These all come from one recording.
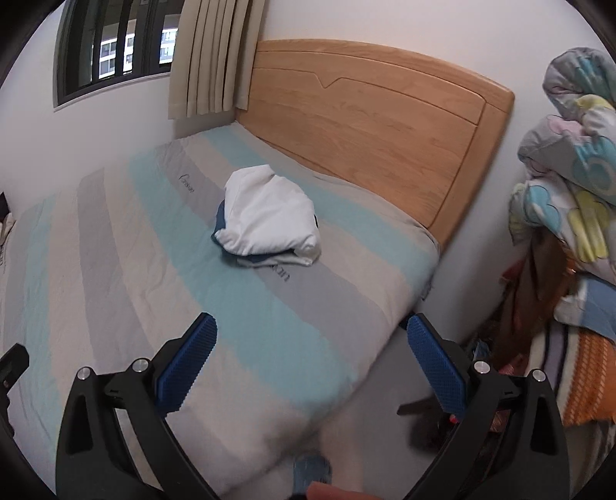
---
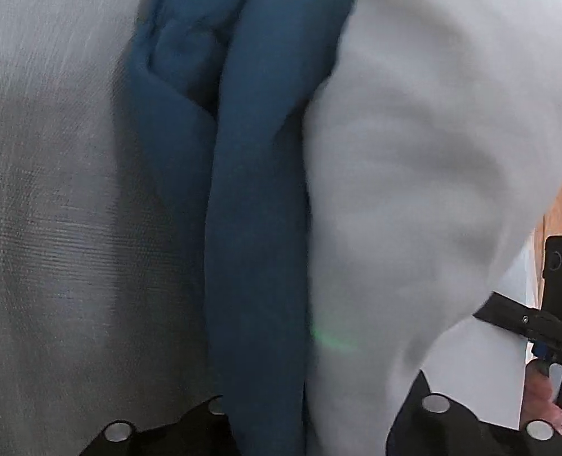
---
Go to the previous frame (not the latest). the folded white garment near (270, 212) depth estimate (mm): 575
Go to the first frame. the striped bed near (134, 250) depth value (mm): 530
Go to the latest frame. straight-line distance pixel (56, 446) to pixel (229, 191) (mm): 91
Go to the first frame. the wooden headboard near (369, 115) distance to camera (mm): 726
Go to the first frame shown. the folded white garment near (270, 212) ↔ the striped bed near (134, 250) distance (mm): 403
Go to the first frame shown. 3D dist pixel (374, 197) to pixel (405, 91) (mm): 398
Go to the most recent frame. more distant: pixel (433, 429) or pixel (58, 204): pixel (58, 204)
